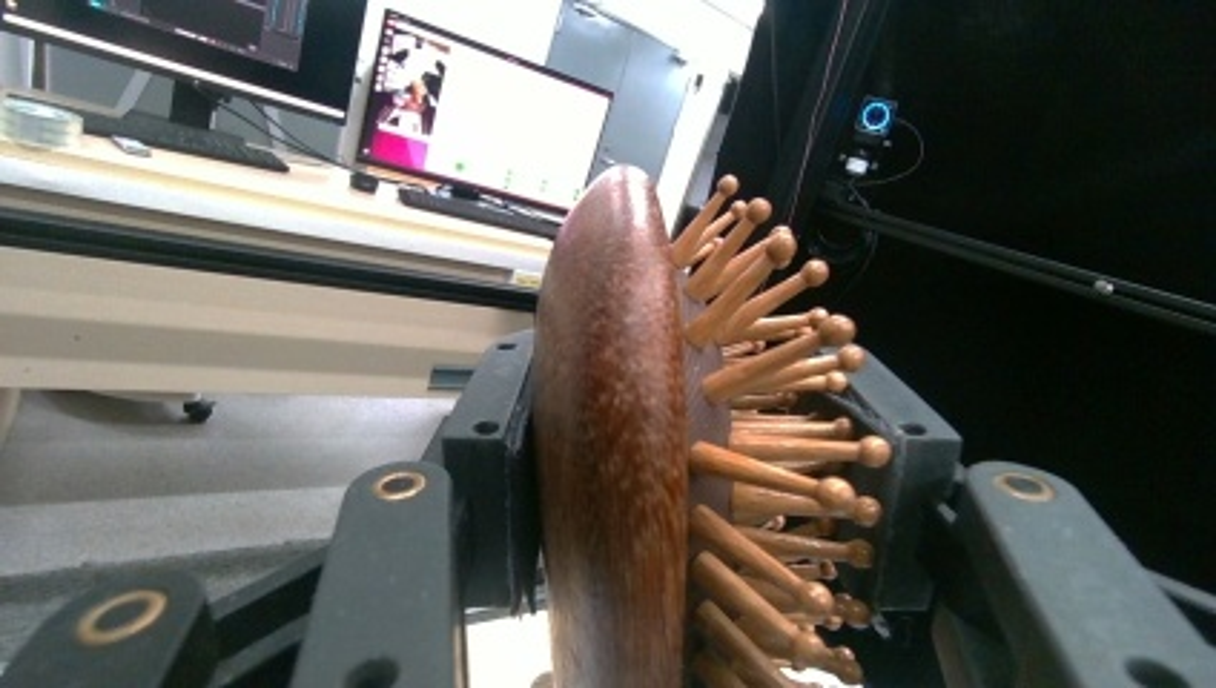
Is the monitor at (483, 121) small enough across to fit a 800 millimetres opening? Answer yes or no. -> yes
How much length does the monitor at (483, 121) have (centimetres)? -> 60.0 centimetres
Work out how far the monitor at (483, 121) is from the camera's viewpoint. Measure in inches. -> 61.9 inches
